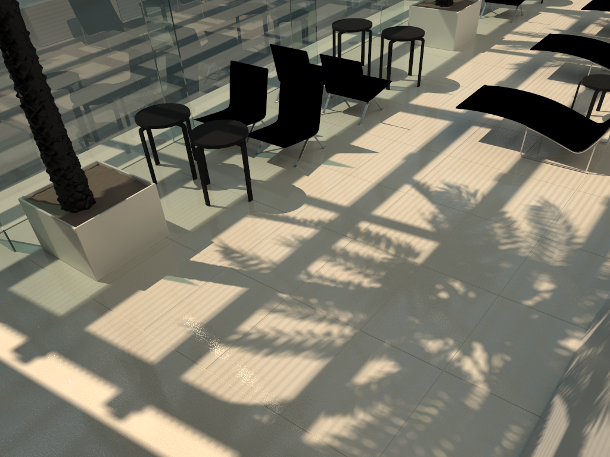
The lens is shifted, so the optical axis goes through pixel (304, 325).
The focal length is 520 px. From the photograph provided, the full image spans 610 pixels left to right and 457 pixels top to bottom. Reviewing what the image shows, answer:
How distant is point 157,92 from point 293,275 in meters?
3.68

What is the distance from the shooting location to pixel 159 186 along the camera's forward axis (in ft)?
21.9

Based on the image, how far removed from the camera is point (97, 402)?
4227 millimetres

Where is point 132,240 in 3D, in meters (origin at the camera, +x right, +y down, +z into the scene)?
(-1.82, -0.89, 5.49)

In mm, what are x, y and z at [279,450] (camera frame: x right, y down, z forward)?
(-187, 927, 3826)

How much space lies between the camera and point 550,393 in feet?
13.4

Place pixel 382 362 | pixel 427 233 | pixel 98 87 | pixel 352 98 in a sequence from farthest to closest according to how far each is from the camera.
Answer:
pixel 352 98 > pixel 98 87 > pixel 427 233 > pixel 382 362

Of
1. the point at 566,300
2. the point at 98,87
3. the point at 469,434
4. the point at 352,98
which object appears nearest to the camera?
the point at 469,434

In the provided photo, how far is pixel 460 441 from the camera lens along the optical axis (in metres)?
3.80

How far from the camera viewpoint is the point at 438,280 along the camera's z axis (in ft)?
16.7

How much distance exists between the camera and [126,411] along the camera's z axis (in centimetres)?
415

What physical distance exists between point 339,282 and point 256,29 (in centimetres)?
509

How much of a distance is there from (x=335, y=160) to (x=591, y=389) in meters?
4.86

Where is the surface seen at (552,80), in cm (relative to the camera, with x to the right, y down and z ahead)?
(406, -402, 853)

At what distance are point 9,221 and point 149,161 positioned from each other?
1785mm

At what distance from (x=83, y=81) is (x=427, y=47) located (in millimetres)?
6728

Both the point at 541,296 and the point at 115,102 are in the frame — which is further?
the point at 115,102

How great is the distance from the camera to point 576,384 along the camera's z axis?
11.4ft

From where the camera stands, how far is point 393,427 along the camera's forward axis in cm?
392

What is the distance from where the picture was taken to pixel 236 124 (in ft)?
20.0

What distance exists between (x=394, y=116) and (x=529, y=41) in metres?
4.28

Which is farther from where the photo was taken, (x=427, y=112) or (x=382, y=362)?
(x=427, y=112)
